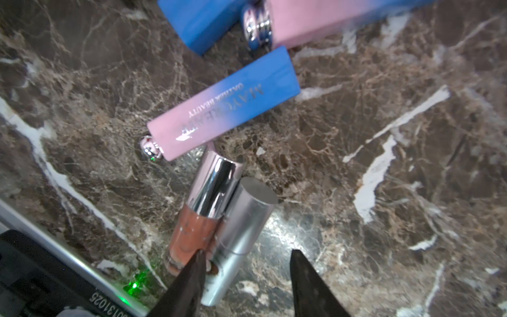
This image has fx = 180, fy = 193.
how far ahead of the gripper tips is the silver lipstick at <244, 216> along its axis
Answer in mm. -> 5 mm
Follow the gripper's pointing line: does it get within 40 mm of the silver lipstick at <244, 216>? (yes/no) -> yes
